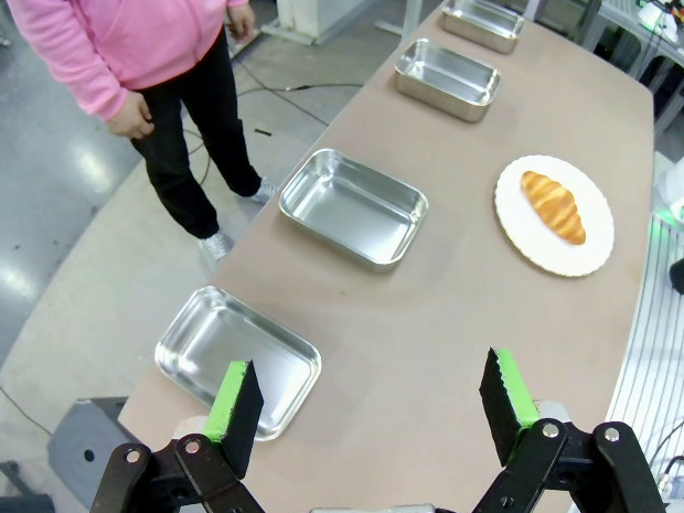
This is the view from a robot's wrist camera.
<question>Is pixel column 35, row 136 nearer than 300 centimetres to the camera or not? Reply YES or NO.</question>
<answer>YES.</answer>
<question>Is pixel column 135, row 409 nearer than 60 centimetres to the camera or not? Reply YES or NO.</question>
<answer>YES.</answer>
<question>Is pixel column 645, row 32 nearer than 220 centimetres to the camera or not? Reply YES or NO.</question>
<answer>YES.</answer>
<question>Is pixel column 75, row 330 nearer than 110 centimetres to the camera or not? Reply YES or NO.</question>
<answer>NO.</answer>
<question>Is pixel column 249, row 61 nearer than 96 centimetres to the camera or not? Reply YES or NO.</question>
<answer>NO.</answer>
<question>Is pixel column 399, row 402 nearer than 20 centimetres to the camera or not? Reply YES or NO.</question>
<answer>NO.</answer>
